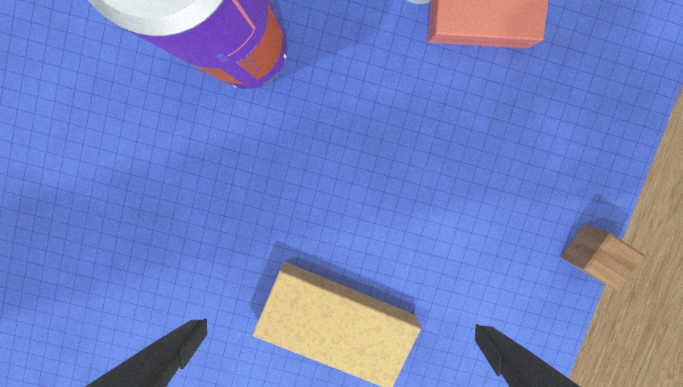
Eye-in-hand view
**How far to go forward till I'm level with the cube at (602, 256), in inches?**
5.1 inches

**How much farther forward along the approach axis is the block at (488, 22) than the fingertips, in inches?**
5.3 inches

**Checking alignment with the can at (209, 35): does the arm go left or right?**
Left

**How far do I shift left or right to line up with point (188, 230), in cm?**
Left: 10.7 centimetres

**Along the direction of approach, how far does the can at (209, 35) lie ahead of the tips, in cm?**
3.5 centimetres

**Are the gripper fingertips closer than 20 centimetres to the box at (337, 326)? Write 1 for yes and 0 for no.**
1

